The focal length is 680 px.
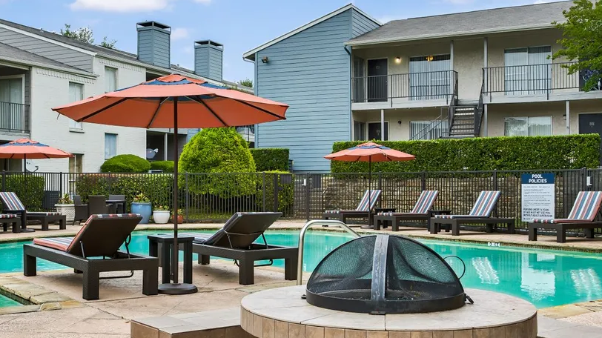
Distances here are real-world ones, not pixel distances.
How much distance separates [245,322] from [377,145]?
17.4 m

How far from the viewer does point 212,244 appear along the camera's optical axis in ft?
28.9

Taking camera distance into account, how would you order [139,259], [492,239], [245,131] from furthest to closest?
[245,131], [492,239], [139,259]

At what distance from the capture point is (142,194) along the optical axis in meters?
22.0

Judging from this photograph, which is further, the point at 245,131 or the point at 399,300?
the point at 245,131

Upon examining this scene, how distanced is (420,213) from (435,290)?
16186 millimetres

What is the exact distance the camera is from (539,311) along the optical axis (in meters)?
6.45

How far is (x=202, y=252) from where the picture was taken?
351 inches

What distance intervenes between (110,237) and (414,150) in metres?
17.6

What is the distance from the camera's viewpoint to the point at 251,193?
22269 mm

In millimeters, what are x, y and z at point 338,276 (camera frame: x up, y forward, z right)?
(-517, 3275, 179)

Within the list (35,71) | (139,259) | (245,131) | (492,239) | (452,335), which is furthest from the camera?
(245,131)

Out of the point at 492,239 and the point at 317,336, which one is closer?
the point at 317,336

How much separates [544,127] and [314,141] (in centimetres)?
908

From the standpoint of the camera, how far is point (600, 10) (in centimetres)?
2150

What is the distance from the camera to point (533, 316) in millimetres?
3020

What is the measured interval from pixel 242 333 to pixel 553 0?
94.8 ft

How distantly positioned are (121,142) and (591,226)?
826 inches

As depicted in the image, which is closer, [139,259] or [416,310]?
[416,310]

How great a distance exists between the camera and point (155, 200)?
22.2m

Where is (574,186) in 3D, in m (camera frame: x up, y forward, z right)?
(-0.46, 18.02, 7.00)

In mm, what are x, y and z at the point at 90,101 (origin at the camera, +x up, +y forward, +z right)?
(752, 7361, -2332)

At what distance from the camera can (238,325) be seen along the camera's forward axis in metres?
3.55
